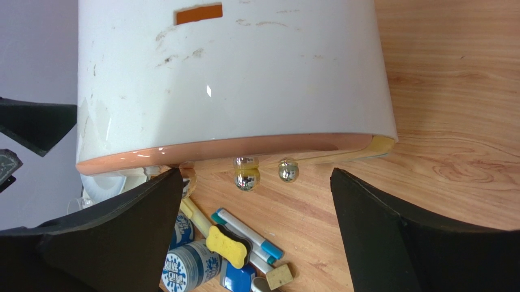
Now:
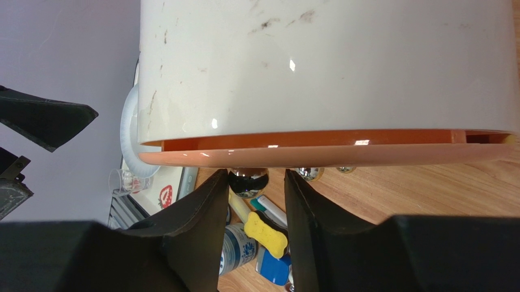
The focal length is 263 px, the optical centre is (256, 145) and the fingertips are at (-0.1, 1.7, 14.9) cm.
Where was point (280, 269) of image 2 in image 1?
[243, 279]
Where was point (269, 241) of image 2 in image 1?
[229, 252]
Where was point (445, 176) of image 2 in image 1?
[374, 174]
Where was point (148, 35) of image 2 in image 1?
[82, 69]
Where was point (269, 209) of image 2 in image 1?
[230, 222]
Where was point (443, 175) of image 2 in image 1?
[373, 173]
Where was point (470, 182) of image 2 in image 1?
[394, 177]
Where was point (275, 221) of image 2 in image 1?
[235, 232]
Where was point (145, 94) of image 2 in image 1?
[80, 117]
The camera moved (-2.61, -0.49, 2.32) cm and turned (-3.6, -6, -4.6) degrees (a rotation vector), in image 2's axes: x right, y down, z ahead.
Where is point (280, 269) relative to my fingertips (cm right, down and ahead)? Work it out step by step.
Match in image 1: (243, 279)
Lens distortion: small
With the camera's turn undone = (243, 279) rotated by (3.6, 6, 4.6) degrees = (261, 258)
Shift in x = 261 - 280 = -19 px
Pixels from centre = 261 - 256 = 5 px
Depth = (focal length * move right - pixels from centre * move ahead) / shift = (263 * (-2.61) - 5 * 2.32) / (-19) = (-686.43 - 11.6) / (-19) = -698.03 / (-19) = 36.7 cm
Right of the camera ≈ 3.3 cm
Down from the camera ≈ 17.5 cm
Offset = (right, down, depth) - fingertips = (3.3, 17.5, 36.7) - (-0.1, 1.7, 14.9) = (3.4, 15.8, 21.8) cm
Is that point where the fingertips would close? no
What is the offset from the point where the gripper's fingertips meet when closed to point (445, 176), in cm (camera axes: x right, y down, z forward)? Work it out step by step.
Match in image 1: (374, 174)
Lens distortion: small
With the camera's turn undone = (374, 174) rotated by (3.6, 6, 4.6) degrees = (406, 169)
Shift in x = 406 - 445 = -39 px
Pixels from centre = 406 - 256 = 150 px
Depth = (focal length * move right - pixels from centre * move ahead) / shift = (263 * (-2.61) - 150 * 2.32) / (-39) = (-686.43 - 348) / (-39) = -1034.43 / (-39) = 26.5 cm
Right of the camera ≈ 19.3 cm
Down from the camera ≈ 3.2 cm
Offset = (right, down, depth) - fingertips = (19.3, 3.2, 26.5) - (-0.1, 1.7, 14.9) = (19.4, 1.5, 11.6) cm
Is that point where the fingertips would close? no
